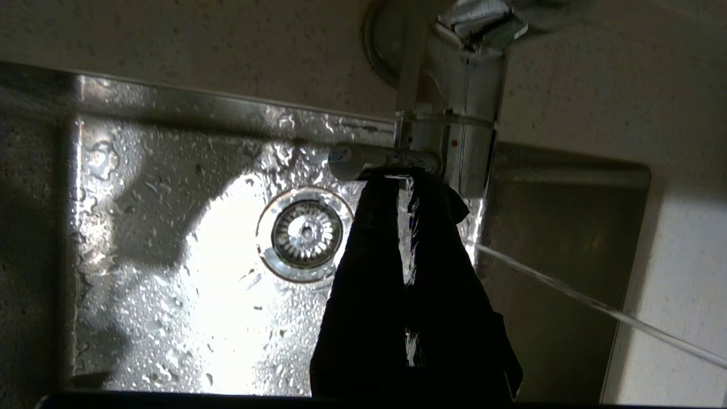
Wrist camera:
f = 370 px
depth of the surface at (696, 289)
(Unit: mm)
344 mm
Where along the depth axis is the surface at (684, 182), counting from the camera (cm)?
30.7 cm
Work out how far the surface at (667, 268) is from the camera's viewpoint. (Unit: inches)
12.9 in
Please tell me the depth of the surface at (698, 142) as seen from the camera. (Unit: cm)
30.0 cm
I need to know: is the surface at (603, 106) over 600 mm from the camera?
no
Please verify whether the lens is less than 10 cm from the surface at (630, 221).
no
